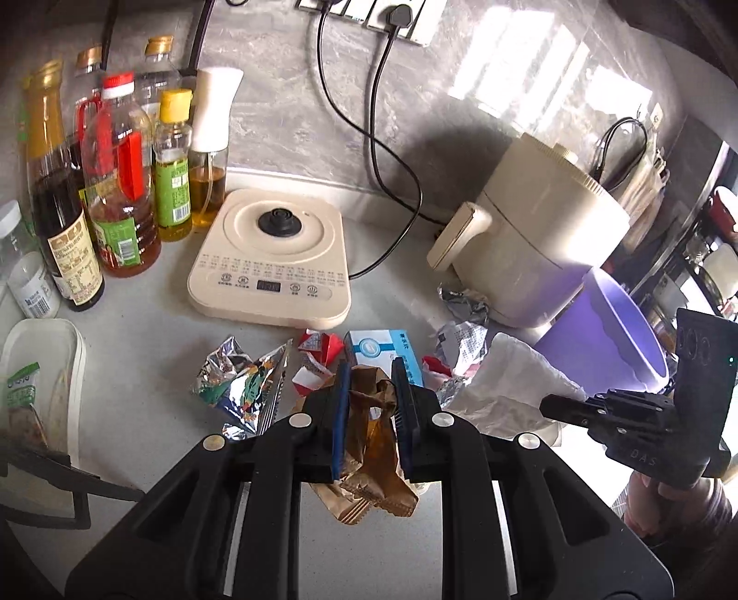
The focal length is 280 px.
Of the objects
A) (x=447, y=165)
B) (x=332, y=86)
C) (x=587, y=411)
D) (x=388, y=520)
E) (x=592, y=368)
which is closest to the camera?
(x=587, y=411)

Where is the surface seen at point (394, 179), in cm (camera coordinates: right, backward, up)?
(4.2, -43.5, 19.0)

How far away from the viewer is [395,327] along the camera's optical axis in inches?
13.05

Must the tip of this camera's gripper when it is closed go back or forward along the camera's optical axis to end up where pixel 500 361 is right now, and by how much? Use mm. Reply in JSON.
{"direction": "forward", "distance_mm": 50}

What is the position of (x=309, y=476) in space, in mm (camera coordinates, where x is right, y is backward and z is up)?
(-16, -66, -50)

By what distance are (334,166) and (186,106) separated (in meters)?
0.241

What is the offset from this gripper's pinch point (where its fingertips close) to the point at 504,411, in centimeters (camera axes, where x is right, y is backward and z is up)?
(10.2, -5.1, -5.1)

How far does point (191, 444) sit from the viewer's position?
17.0cm

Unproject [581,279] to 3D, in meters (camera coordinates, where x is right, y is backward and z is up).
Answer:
(0.305, -0.323, 0.024)

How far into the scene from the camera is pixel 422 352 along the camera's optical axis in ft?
1.041

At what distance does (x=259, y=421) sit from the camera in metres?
0.176

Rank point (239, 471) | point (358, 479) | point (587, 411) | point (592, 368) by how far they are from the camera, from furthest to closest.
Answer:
point (592, 368), point (587, 411), point (358, 479), point (239, 471)

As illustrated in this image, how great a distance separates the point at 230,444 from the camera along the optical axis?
0.222 feet

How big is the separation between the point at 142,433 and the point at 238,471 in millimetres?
180

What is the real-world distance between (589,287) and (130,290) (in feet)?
1.709

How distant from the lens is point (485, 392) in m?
0.185

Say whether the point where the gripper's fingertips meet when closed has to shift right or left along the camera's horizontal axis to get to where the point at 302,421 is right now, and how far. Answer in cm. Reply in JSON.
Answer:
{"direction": "left", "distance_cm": 2.0}

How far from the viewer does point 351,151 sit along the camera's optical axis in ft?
1.260

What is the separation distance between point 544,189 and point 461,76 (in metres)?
0.210

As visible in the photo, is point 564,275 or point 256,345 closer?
point 256,345

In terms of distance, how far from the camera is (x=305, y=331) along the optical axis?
0.844ft

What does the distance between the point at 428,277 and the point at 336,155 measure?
23.1 centimetres

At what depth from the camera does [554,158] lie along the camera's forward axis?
0.266 meters

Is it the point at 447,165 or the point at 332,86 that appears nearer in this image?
the point at 332,86

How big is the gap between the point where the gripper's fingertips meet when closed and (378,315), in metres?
0.205

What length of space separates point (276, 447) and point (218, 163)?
0.347 meters

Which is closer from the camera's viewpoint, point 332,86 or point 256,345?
point 256,345
